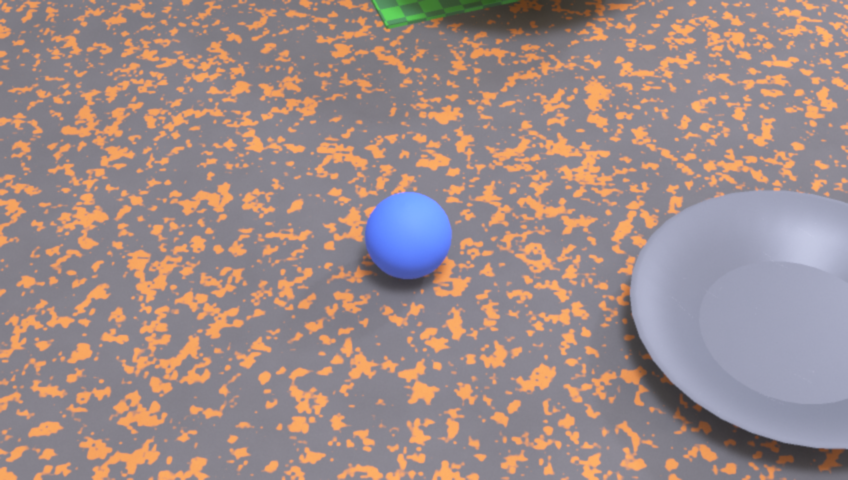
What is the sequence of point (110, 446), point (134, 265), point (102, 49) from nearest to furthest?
point (110, 446)
point (134, 265)
point (102, 49)

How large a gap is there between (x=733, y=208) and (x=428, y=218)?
0.482 ft

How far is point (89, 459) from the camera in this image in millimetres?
487

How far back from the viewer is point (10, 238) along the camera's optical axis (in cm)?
57.5

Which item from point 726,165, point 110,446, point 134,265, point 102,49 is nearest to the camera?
point 110,446

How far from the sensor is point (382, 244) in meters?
0.53

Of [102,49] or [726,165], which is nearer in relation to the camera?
[726,165]

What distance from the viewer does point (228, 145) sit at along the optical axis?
2.035ft

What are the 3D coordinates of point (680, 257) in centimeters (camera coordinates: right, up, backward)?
(11.7, -0.8, -54.3)

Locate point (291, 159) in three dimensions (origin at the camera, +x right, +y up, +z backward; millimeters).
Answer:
(-68, 42, -612)

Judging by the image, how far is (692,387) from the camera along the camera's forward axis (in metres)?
0.49

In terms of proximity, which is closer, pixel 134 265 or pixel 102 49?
pixel 134 265

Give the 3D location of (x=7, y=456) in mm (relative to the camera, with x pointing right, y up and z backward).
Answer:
(-171, -89, -488)

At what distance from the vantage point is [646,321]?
511mm

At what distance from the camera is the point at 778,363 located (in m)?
0.51

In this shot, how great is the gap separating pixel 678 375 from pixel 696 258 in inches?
2.98

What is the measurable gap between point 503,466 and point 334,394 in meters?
0.08

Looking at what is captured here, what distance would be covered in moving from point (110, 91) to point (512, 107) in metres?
0.22

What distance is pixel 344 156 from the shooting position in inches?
24.14

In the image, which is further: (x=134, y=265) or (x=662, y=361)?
(x=134, y=265)

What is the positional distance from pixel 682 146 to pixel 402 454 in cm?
23.6

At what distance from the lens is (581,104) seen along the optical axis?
0.64m

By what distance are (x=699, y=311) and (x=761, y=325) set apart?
0.090 ft
